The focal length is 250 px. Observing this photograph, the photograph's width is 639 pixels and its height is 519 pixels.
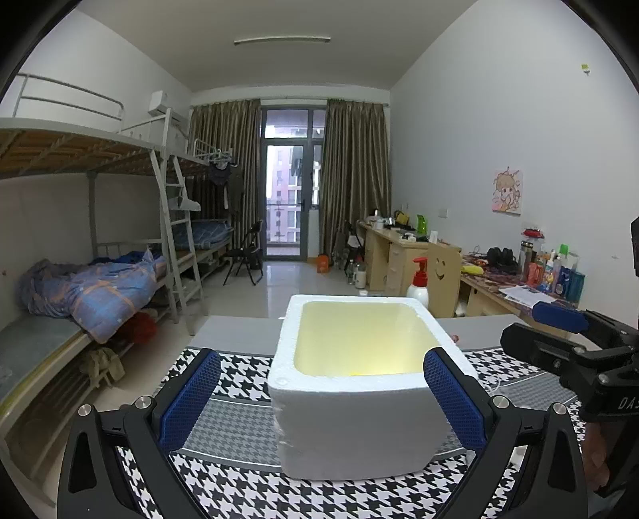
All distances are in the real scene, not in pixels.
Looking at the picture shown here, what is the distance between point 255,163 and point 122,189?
208.9 cm

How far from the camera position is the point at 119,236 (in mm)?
2034

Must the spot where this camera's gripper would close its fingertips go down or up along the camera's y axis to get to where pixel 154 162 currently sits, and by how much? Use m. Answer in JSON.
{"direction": "up", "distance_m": 0.872}

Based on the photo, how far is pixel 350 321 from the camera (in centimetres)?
32.2

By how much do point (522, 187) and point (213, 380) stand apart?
1.79m

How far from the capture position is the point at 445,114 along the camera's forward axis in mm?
1853

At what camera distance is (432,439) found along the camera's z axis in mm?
187

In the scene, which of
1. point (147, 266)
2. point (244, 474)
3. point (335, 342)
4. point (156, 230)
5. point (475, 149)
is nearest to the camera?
point (244, 474)

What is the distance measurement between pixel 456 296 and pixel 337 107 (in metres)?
3.58

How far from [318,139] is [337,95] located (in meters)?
0.87

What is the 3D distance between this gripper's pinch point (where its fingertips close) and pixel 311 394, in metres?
0.06

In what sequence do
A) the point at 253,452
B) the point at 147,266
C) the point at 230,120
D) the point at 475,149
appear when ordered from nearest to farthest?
the point at 253,452
the point at 147,266
the point at 475,149
the point at 230,120

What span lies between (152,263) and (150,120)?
129.0 cm

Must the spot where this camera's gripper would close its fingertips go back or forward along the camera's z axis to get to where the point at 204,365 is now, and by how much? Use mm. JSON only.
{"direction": "back", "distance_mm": 39}

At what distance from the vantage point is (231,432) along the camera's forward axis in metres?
0.27

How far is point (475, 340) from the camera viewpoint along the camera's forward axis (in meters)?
0.50

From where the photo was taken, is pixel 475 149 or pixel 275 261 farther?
pixel 275 261

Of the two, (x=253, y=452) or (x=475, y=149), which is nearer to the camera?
(x=253, y=452)

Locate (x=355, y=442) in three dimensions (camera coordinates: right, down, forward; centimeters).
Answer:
(3.1, 14.7, 18.3)

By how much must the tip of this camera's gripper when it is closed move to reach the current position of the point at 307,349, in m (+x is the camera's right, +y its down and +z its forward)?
(-0.019, 0.059, 0.187)

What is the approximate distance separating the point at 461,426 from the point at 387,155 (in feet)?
13.69

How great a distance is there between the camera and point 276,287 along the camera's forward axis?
2.94 metres

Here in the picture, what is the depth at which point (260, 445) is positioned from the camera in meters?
0.26

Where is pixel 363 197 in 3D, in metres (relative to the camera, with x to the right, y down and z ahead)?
(0.673, -1.299, 3.746)

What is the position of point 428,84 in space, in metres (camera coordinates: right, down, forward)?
(1.254, -2.271, 2.003)

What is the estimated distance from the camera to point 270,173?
3.72 metres

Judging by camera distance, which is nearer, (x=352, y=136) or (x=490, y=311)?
(x=490, y=311)
